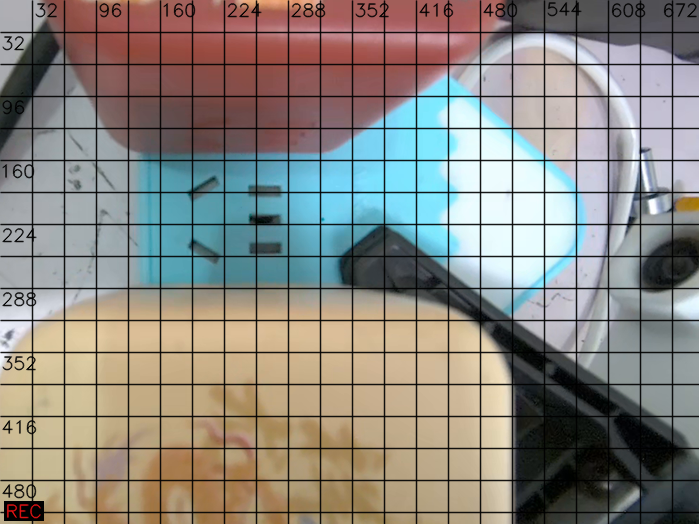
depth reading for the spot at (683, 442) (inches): 4.7
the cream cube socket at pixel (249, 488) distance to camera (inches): 2.0
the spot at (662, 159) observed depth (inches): 14.7
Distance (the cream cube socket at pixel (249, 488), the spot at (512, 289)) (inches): 3.9
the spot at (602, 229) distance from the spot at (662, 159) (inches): 3.3
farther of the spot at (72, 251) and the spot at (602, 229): spot at (602, 229)
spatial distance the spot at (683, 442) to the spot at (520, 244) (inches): 2.0
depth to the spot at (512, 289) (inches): 5.3
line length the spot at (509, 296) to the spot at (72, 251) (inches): 4.8
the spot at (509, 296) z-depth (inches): 5.3
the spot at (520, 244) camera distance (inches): 5.3
